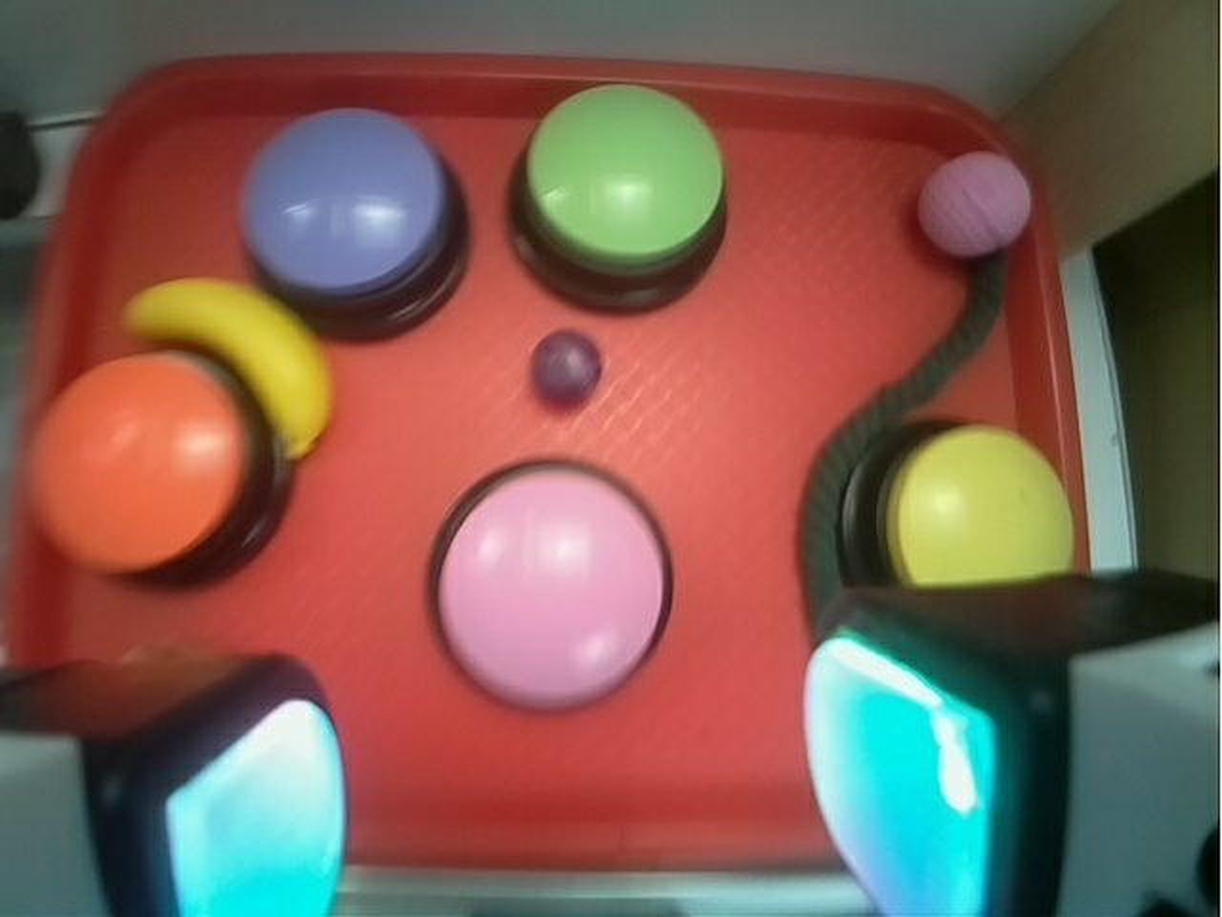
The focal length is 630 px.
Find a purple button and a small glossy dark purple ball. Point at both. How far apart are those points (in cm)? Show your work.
Purple button: pixel (348, 197), depth ≈ 22.0 cm
Small glossy dark purple ball: pixel (568, 365), depth ≈ 22.6 cm
Difference across the image ≈ 9.9 cm
Depth difference = 22.6 − 22.0 = 0.6 cm
Straight-line distance = √(difference across the image² + depth difference²) = √(9.9² + 0.6²) = 9.9 cm
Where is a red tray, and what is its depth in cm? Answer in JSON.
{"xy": [745, 575], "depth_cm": 23.8}
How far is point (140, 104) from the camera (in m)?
0.24
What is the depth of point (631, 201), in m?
0.22
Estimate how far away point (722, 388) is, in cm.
24.8
